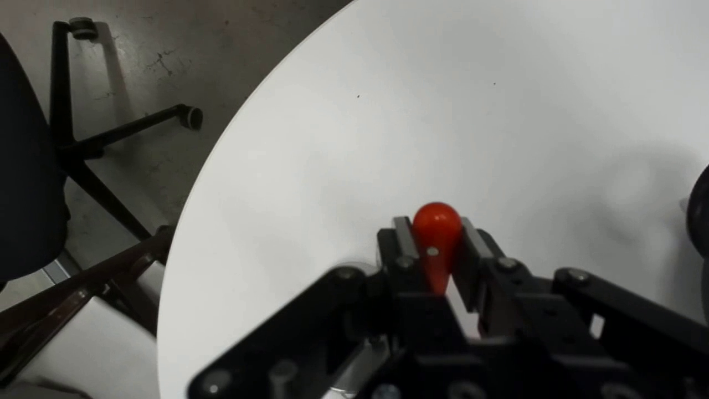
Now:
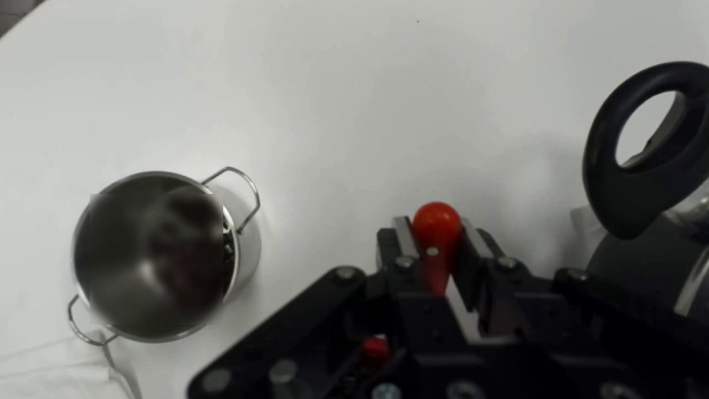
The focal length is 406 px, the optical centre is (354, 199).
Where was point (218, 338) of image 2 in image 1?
hidden
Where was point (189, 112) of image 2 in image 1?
[332, 214]
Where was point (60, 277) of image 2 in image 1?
hidden
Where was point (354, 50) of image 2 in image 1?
[444, 125]
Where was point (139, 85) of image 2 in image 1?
[290, 205]
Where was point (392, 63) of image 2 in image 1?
[480, 125]
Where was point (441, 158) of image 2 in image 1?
[545, 190]
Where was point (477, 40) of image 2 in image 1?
[550, 80]
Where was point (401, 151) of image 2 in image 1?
[509, 194]
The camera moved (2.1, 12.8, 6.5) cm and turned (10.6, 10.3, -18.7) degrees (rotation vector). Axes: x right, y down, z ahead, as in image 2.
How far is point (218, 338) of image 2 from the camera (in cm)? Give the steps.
Match in image 1: hidden, so can't triangulate
Estimated depth ~ 28.9 cm
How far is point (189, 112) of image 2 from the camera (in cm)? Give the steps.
Match in image 1: (332, 214)
Lens distortion: small
Without the rotation = (332, 214) rotated by (-10.6, -10.3, 18.7) degrees = (241, 270)
Shift in y = 270 - 112 = 158 px
Pixels from centre = 270 - 199 = 71 px
Depth = (focal length * move down - pixels from centre * move ahead) / shift = (406 * 12.8 - 71 * 6.5) / 158 = (5196.8 - 461.5) / 158 = 4735.3 / 158 = 30.0 cm
